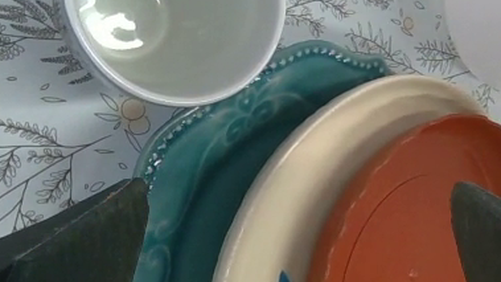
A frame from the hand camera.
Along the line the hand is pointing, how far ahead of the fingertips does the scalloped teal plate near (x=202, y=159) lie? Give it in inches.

About 1.6 in

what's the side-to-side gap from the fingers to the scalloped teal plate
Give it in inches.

Left: 1.5 in

